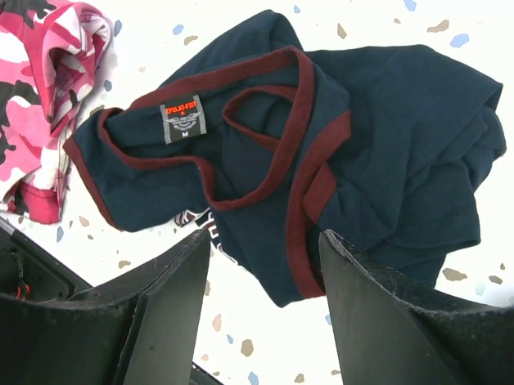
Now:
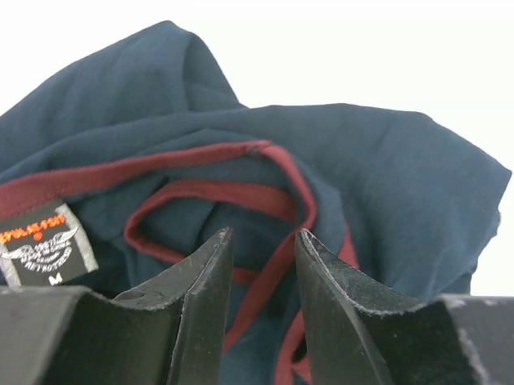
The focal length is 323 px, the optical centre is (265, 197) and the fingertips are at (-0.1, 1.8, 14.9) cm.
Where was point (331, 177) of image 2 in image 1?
[349, 88]
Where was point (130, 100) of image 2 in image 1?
[240, 49]
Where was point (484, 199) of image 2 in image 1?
[465, 97]
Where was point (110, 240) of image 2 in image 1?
[217, 126]
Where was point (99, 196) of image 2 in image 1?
[215, 96]
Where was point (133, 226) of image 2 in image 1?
[227, 109]
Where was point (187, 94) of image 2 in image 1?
[270, 46]
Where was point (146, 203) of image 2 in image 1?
[237, 98]
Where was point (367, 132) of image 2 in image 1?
[379, 60]
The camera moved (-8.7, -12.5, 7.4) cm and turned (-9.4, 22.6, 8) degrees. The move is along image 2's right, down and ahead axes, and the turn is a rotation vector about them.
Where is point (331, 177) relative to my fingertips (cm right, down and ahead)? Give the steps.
Match in image 1: (349, 88)
Lens distortion: small
With the camera's turn undone = (349, 88) rotated by (9.4, -22.6, -8) degrees = (200, 24)
Shift in y = 24 - 177 = -153 px
Pixels from centre = 24 - 197 = -173 px
Depth = (focal length * move down - pixels from centre * move ahead) / shift = (323 * (-12.5) - (-173) * 7.4) / (-153) = (-4037.5 - (-1280.2)) / (-153) = -2757.3 / (-153) = 18.0 cm
Right of the camera = (x - centre x) * depth / focal length = (331 - 265) * 18.0 / 323 = 3.7 cm
Down from the camera = (y - centre y) * depth / focal length = (177 - 197) * 18.0 / 323 = -1.1 cm
From the fingertips = (right, down, depth) - fingertips = (3.7, -1.1, 18.0) - (-0.1, 1.8, 14.9) = (3.8, -2.9, 3.1) cm
Would the fingertips close on that exact spot? no
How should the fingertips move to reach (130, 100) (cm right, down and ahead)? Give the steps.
Match in image 1: (240, 49)
Lens distortion: small
With the camera's turn undone = (240, 49) rotated by (9.4, -22.6, -8) degrees = (58, -33)
Shift in y = -33 - 100 = -133 px
Pixels from centre = -33 - 197 = -230 px
Depth = (focal length * move down - pixels from centre * move ahead) / shift = (323 * (-12.5) - (-230) * 7.4) / (-133) = (-4037.5 - (-1702)) / (-133) = -2335.5 / (-133) = 17.6 cm
Right of the camera = (x - centre x) * depth / focal length = (130 - 265) * 17.6 / 323 = -7.4 cm
Down from the camera = (y - centre y) * depth / focal length = (100 - 197) * 17.6 / 323 = -5.3 cm
From the fingertips = (right, down, depth) - fingertips = (-7.4, -5.3, 17.6) - (-0.1, 1.8, 14.9) = (-7.3, -7.1, 2.7) cm
Would the fingertips close on that exact spot? no
